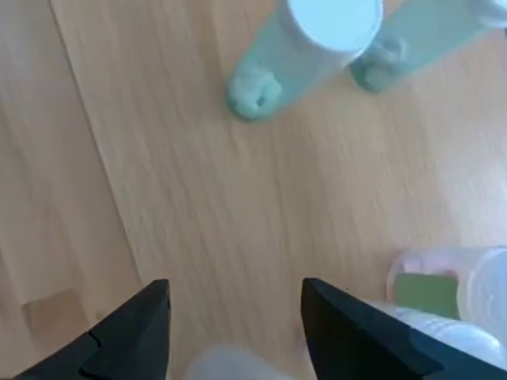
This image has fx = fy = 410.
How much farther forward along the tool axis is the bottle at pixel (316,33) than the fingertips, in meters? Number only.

0.010

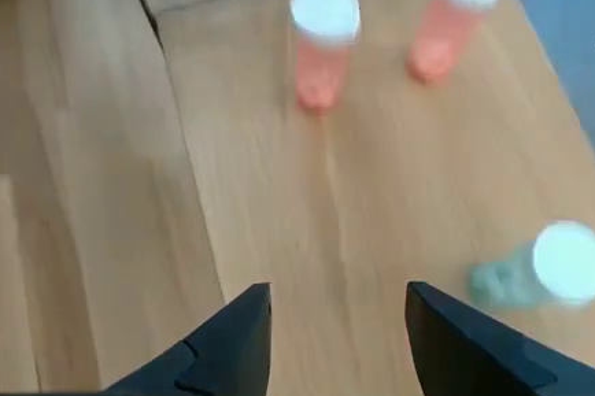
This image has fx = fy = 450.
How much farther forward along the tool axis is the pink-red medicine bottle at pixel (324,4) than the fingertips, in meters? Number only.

0.092

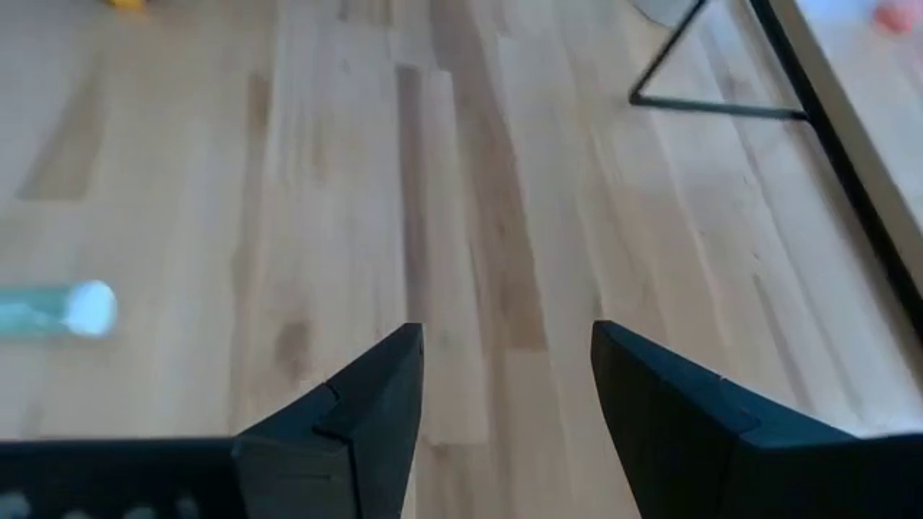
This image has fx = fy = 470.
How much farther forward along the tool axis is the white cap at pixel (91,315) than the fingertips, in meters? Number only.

0.106

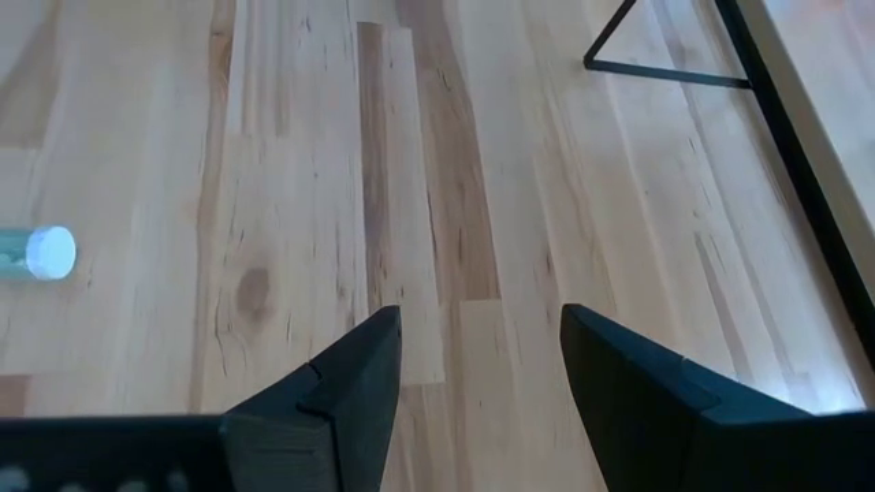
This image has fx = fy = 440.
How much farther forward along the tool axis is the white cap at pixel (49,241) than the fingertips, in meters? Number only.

0.105

